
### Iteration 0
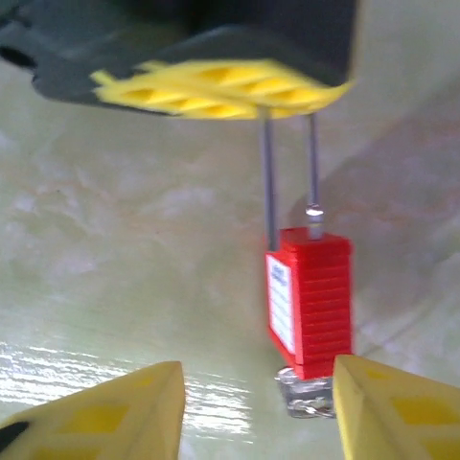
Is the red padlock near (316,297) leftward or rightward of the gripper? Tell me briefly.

From what I can see, right.

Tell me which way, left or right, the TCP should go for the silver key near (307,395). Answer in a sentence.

The answer is right.


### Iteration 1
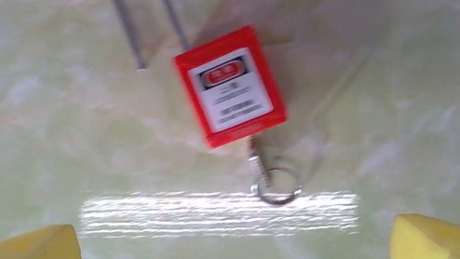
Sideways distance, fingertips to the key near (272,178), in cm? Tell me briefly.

Best guess: 2.2 cm right.


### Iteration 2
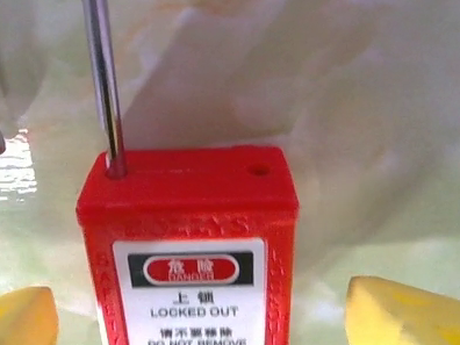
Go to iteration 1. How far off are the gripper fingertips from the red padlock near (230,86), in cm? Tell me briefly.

Roughly 7.8 cm.

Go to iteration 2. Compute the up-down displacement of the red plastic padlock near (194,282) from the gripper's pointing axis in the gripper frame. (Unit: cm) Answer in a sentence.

Offset is 1.0 cm up.

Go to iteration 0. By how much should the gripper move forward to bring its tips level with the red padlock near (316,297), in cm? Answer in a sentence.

I'd say 3.0 cm.

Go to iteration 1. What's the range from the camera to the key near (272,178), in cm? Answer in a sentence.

I'd say 18.4 cm.

